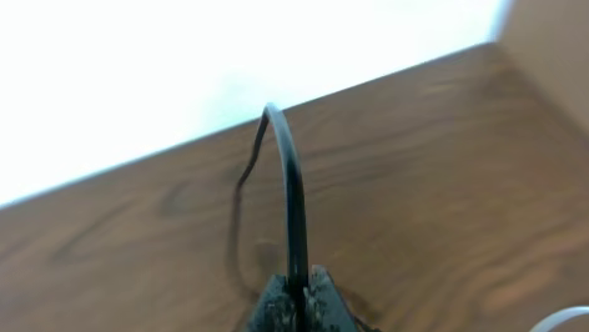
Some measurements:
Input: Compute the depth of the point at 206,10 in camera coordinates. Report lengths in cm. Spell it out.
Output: forty-two centimetres
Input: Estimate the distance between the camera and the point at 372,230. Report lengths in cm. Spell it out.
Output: forty-eight centimetres
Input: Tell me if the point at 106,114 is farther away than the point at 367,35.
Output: nope
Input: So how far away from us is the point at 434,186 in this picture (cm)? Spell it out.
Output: fifty-one centimetres
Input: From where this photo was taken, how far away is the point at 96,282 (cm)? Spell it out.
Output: forty-six centimetres
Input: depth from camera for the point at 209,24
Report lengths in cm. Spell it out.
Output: forty-three centimetres
